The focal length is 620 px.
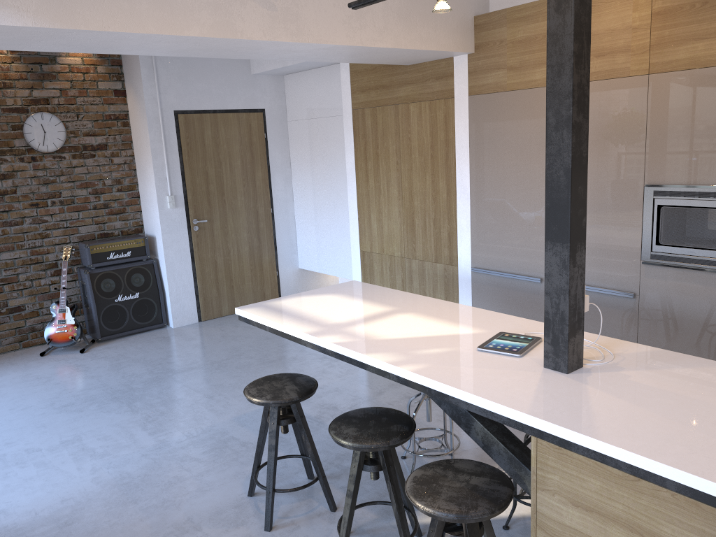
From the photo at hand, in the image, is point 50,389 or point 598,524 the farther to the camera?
point 50,389

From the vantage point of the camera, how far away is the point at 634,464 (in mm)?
1632

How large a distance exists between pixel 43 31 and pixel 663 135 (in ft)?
9.55

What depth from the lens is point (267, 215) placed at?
6754 millimetres

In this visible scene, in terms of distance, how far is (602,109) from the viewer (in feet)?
11.1

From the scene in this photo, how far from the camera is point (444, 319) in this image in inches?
114

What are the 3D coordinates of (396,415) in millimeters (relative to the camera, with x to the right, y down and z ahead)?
(158, 570, 2566)

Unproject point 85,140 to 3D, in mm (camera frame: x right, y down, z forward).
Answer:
(-2609, -1321, 5940)

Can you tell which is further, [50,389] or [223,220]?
[223,220]

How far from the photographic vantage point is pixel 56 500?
3242 mm

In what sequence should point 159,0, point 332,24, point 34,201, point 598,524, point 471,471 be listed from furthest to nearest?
point 34,201
point 332,24
point 159,0
point 471,471
point 598,524

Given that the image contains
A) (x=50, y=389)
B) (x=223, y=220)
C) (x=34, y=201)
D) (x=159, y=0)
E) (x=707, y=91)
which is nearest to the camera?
(x=159, y=0)

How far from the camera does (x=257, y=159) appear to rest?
21.6 ft

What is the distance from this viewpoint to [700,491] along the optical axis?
1.52 meters

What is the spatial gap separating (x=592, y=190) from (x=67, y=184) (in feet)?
15.6

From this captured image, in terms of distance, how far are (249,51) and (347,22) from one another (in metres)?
0.55

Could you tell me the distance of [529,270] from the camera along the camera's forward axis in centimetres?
394

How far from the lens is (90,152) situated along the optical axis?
5985 mm

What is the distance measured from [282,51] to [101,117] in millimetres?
3310

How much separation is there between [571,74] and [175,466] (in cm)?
288

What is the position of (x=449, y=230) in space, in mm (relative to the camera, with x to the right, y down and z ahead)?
(651, -340, 4423)

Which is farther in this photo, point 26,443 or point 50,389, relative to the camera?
point 50,389

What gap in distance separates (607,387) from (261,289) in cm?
515
